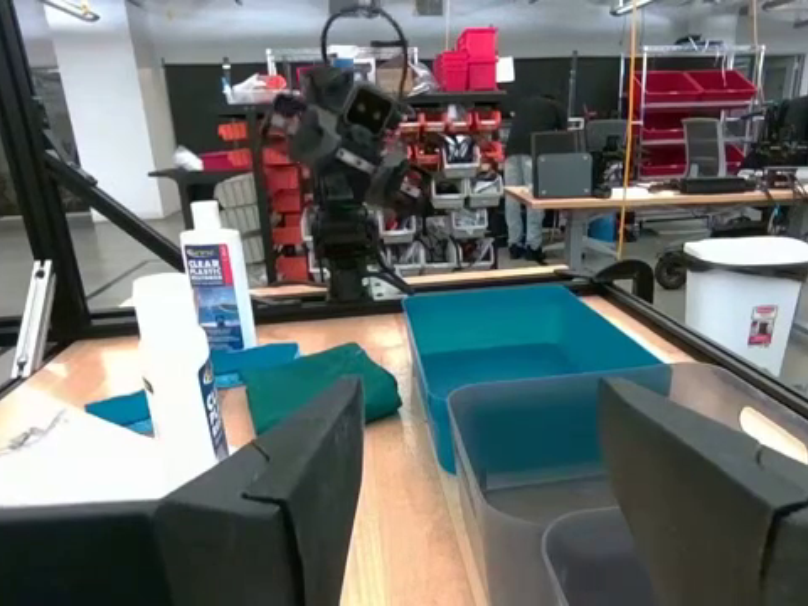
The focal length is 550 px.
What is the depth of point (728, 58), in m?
4.826
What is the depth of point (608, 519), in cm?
22.7
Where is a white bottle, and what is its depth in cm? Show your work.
Location: (211, 244)
Edge pixels: (204, 200), (228, 348)
Size in the image = √((228 - 204)² + (348 - 200)²) = 150 px
Real size ≈ 15.8 cm
Depth = focal length · real size / size in the image = 550 · 15.8 / 150 = 57.9 cm
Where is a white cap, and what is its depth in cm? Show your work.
Location: (162, 295)
Edge pixels: (159, 275), (169, 333)
Size in the image = √((169 - 159)² + (333 - 275)²) = 59 px
Real size ≈ 3.1 cm
Depth = focal length · real size / size in the image = 550 · 3.1 / 59 = 28.9 cm
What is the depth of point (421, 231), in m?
2.402
